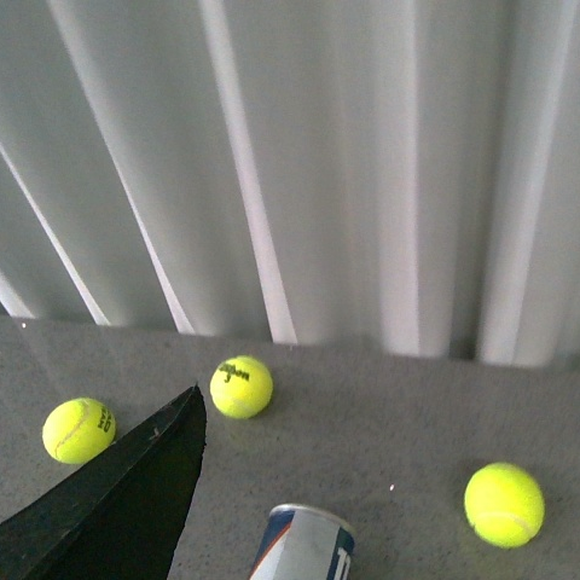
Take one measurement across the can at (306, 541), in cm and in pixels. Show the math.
Physical span ~ 7.3 cm
Edges: (261, 541), (353, 541)
Span in the image = 353 - 261 = 92 px
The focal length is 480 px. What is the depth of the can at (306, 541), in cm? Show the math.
Depth = focal length * physical span / span in the image = 480 * 7.3 / 92 = 38.1 cm
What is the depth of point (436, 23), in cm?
38.9
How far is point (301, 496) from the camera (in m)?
0.483
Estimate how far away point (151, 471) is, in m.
0.078
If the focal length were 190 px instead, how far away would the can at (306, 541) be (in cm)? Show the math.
Depth = focal length * physical span / span in the image = 190 * 7.3 / 92 = 15.1 cm
